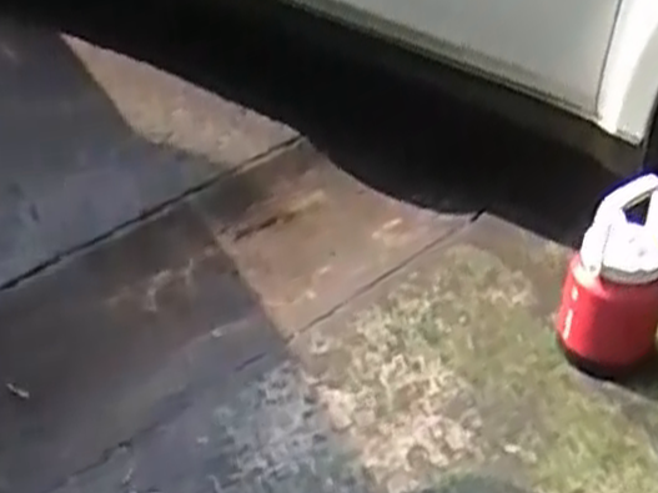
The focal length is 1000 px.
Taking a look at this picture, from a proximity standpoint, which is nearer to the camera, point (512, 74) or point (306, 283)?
point (512, 74)

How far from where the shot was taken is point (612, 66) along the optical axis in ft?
5.866

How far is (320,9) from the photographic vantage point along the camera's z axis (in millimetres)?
1409

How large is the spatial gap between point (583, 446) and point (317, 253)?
0.772m

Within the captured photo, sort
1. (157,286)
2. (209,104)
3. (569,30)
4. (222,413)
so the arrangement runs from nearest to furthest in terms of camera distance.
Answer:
1. (222,413)
2. (569,30)
3. (157,286)
4. (209,104)

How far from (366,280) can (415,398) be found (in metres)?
0.379

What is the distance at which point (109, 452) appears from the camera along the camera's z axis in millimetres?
1551

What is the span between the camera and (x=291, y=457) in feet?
5.014

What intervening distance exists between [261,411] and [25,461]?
38.7 cm

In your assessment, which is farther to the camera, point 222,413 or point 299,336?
point 299,336

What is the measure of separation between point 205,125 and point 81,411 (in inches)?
37.93

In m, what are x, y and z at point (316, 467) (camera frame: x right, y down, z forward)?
(-0.019, 0.334, 1.520)

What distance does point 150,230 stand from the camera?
2014mm

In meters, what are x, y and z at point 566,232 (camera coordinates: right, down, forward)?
(0.548, -0.032, 2.352)

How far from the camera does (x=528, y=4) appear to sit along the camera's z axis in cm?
163.0

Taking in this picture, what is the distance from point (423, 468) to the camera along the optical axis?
1.528 m

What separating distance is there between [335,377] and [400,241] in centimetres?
52.9

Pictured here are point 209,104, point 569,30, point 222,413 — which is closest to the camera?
point 222,413

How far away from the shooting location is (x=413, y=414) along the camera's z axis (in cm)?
161.6

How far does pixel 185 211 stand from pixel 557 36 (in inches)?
35.01

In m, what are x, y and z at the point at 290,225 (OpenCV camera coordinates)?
(-0.087, -0.047, 2.242)

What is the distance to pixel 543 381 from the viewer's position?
5.534 ft

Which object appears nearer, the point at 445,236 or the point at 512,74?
the point at 512,74
